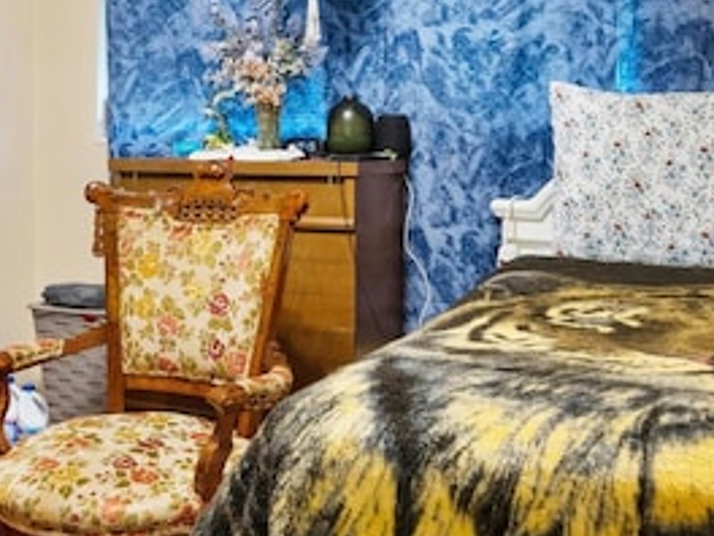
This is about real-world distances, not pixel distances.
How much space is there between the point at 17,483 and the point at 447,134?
183cm

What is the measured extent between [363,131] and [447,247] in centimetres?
50

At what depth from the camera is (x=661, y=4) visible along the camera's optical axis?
2946 millimetres

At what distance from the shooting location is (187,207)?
2579 millimetres

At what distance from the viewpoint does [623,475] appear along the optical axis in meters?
1.07

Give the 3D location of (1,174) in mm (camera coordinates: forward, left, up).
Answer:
(3611, 1439, 378)

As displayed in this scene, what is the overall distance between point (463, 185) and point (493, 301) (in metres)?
1.28

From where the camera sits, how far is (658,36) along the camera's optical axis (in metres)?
2.96

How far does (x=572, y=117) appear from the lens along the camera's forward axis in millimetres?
2631

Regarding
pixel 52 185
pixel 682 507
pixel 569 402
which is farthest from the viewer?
pixel 52 185

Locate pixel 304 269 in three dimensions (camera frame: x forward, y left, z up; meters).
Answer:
(2.98, 0.17, 0.00)

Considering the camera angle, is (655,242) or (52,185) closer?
(655,242)

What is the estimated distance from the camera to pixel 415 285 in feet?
10.8

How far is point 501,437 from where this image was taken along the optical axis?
1.14m

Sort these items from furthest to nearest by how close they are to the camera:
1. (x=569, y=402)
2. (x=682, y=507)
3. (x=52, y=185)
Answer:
(x=52, y=185) > (x=569, y=402) > (x=682, y=507)

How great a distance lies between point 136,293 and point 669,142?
1495 mm

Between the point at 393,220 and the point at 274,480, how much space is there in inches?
81.6

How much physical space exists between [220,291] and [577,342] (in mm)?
1159

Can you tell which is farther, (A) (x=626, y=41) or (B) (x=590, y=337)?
(A) (x=626, y=41)

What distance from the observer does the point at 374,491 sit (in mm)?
1145

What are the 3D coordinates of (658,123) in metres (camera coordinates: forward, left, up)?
(2.55, -0.81, 0.40)

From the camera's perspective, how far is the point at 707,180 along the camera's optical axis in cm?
249

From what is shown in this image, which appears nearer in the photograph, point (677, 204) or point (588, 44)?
point (677, 204)
